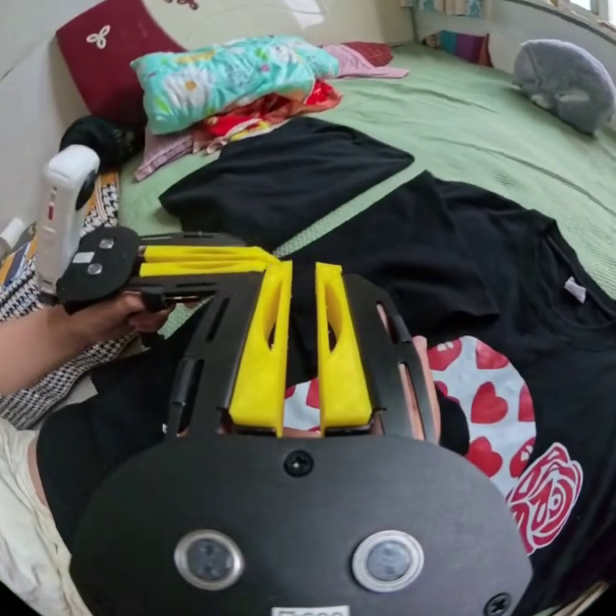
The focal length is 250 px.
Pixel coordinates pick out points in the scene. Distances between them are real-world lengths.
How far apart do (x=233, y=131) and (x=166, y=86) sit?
0.170m

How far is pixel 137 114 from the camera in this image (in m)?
0.413

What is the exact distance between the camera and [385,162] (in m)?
0.282

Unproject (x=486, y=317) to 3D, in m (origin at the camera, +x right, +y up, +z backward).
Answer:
(0.160, -0.013, -0.190)

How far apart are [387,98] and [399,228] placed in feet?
1.546

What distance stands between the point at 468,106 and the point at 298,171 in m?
0.486

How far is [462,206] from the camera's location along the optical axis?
0.237 meters

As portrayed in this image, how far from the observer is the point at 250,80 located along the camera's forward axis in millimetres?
358

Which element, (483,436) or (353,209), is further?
(353,209)

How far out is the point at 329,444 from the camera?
5.3 cm

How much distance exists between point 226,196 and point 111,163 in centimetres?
48.4

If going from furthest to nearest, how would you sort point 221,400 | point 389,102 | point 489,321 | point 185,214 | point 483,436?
point 389,102
point 185,214
point 489,321
point 483,436
point 221,400

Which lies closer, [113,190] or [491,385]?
[491,385]

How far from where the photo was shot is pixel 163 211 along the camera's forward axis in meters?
0.362

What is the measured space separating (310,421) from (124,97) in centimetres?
78.9

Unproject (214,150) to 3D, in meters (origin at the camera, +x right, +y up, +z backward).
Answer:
(-0.196, 0.320, -0.423)

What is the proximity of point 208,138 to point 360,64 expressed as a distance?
0.600 metres

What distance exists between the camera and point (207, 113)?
0.377 meters

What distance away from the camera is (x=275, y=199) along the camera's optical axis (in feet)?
0.911

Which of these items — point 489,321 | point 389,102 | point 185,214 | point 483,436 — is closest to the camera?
point 483,436

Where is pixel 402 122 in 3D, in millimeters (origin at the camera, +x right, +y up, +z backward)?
(184, 348, -366)

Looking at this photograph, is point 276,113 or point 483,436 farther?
point 276,113

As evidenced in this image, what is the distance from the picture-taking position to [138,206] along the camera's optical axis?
38.7 cm
